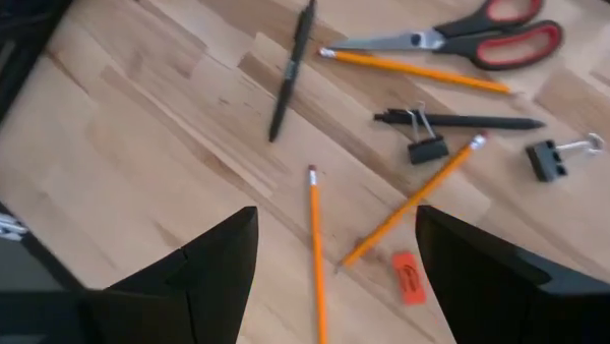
The straight-line distance between the gripper tips and the single red eraser at pixel (408, 277) is 9 inches.
